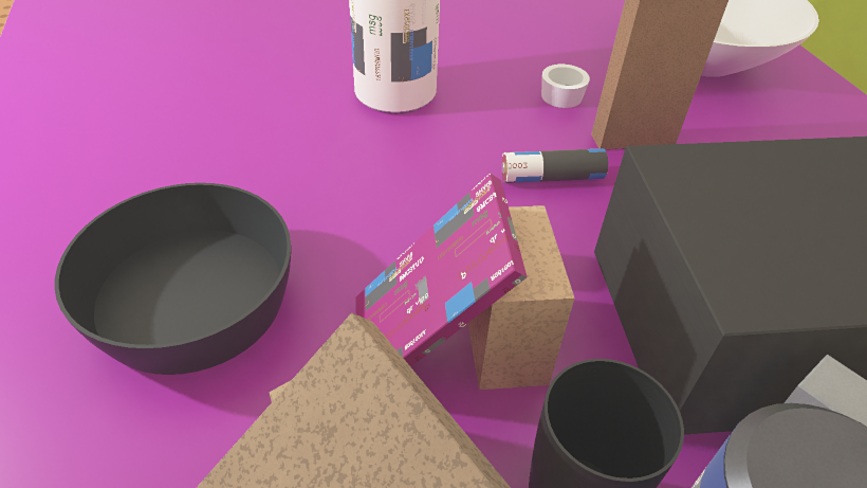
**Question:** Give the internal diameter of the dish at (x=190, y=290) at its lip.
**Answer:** About 11.8cm.

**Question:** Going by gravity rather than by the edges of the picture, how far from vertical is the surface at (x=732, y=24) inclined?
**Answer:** About 46°.

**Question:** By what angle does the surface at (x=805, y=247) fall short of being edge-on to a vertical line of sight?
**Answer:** About 90°.

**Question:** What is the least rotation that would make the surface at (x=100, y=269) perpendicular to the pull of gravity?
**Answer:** About 73°.

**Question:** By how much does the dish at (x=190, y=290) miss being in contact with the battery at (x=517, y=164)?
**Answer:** About 15.7cm.

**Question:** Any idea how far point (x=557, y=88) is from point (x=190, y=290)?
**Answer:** About 31.3cm.

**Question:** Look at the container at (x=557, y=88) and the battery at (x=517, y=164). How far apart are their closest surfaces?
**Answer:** About 7.3cm.

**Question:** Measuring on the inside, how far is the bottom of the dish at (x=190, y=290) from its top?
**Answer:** About 3.1cm.

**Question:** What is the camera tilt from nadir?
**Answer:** About 45°.

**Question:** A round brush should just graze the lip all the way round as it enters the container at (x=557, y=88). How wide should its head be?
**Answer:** About 2.8cm.

